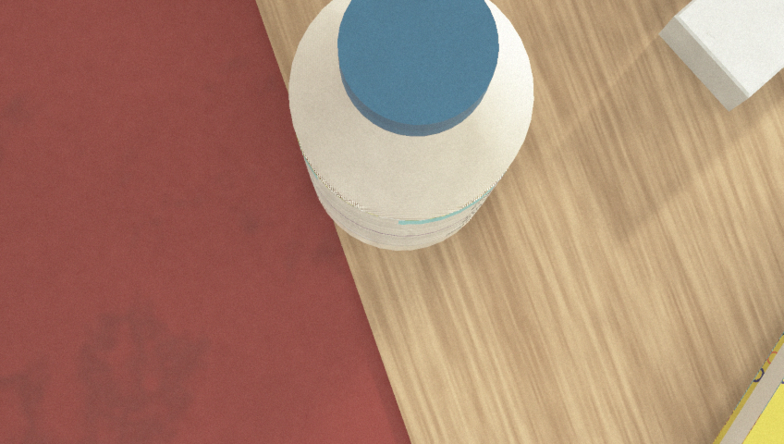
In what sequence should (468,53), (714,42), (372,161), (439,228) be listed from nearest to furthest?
(468,53) → (372,161) → (439,228) → (714,42)

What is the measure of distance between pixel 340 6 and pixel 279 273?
122mm

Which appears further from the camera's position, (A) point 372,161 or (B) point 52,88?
(B) point 52,88

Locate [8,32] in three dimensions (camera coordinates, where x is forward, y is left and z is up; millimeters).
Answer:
(390, 113, 56)

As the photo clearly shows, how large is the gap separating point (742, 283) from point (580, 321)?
0.05 m

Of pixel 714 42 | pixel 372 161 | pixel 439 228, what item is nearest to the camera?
pixel 372 161

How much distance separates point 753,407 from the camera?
0.37m

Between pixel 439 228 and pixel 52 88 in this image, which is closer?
pixel 439 228

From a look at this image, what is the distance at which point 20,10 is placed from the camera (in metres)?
0.39

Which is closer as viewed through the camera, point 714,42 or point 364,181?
point 364,181

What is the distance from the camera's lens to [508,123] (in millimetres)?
277

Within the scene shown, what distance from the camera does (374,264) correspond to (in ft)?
1.25

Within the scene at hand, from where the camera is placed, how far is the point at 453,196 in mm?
282

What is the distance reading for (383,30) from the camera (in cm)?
24.4

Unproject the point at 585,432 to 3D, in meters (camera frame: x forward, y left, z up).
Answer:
(0.378, -0.056, -0.060)

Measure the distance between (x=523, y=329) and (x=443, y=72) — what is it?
15.2cm

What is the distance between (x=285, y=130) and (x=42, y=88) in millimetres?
72

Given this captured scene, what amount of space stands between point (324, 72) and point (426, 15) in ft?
0.11

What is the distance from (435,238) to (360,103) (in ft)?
0.39

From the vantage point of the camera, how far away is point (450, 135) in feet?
0.86

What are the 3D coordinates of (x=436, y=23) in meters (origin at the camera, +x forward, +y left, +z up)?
(0.245, -0.008, 0.037)

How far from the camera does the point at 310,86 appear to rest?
27.7 centimetres

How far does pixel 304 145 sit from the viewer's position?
0.934ft
